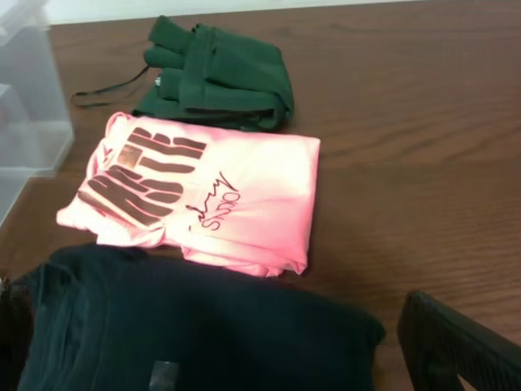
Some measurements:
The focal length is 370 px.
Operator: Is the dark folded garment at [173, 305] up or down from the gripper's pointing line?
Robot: down
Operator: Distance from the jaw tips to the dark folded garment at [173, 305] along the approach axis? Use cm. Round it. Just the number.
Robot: 9
